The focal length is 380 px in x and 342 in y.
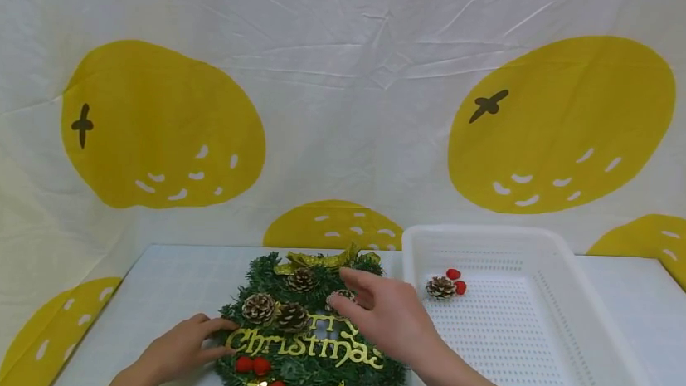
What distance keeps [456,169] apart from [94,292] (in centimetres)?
62.1

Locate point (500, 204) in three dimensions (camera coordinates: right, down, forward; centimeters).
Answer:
(27.7, 2.3, 66.9)

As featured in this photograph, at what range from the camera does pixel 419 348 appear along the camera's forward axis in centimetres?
34.5

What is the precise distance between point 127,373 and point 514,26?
65.9 centimetres

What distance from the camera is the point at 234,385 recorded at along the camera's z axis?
1.722 feet

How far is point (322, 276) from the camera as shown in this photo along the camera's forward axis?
2.045ft

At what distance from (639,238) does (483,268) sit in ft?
0.99

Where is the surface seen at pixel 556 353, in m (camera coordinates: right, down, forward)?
(0.314, 0.264, 0.556)

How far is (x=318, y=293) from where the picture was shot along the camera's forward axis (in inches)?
24.61

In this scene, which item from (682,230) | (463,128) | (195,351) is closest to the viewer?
(195,351)

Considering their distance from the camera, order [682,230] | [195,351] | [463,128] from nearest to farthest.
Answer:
[195,351] < [463,128] < [682,230]

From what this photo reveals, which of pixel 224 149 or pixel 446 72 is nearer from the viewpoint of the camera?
pixel 446 72

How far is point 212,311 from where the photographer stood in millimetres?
641

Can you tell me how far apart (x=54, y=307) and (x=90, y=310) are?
0.229 ft

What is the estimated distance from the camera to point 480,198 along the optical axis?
0.66m

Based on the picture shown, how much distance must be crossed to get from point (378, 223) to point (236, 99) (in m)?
0.35

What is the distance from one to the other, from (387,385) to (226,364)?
0.739 ft

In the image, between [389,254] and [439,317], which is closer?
[439,317]

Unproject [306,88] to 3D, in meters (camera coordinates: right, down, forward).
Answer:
(-0.052, -0.166, 0.554)

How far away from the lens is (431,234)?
69.3 cm

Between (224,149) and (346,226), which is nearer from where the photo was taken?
(224,149)

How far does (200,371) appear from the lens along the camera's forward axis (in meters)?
0.55

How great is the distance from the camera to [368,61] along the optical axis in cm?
52.0
